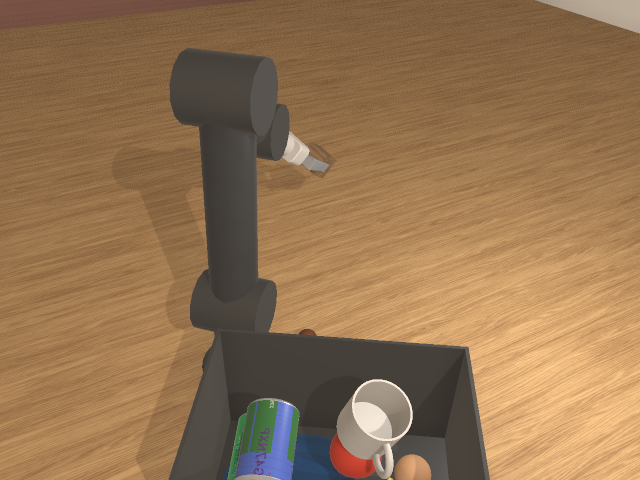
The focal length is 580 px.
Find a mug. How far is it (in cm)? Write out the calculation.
Position in the image: (378, 419)
Endpoints: (356, 456), (403, 392)
Span in the image = sqrt((403 - 356)**2 + (456 - 392)**2) = 79 px
Physical span ~ 11.0 cm
Depth = focal length * physical span / span in the image = 580 * 11.0 / 79 = 80.8 cm
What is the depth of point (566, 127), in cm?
200.4
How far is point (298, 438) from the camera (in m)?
0.976
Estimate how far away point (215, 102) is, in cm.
76.6
